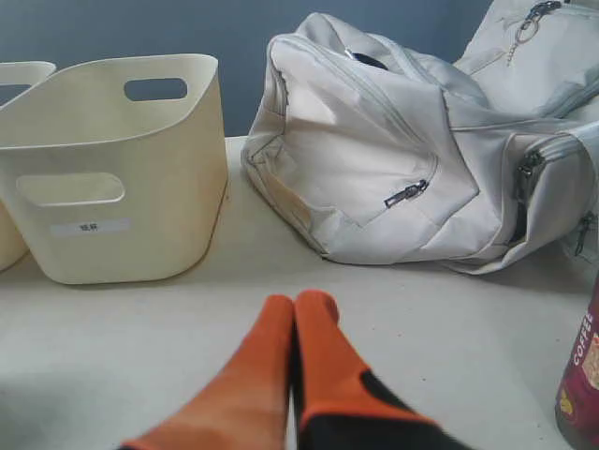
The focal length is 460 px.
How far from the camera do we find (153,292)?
0.400m

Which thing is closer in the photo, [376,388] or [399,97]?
[376,388]

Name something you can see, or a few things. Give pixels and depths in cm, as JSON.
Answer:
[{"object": "can", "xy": [580, 376], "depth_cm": 24.3}]

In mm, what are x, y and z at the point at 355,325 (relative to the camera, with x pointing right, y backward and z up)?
(43, -351, -91)

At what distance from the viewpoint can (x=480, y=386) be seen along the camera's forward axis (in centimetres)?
30.1

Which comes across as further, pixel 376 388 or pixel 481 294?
pixel 481 294

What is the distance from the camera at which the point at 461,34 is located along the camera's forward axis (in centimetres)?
86.1

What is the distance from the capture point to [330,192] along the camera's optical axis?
0.459m

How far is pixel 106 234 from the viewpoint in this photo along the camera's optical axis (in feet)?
1.232

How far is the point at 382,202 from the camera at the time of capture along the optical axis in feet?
1.373

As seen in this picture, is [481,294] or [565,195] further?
[481,294]

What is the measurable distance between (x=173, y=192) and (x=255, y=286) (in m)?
0.105

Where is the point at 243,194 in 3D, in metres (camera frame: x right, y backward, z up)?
(-0.062, -0.527, 0.012)

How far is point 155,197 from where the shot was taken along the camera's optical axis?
358 millimetres

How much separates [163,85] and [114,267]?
0.384 meters

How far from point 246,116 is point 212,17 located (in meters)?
0.184

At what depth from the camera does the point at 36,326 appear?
377mm

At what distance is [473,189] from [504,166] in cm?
3.6
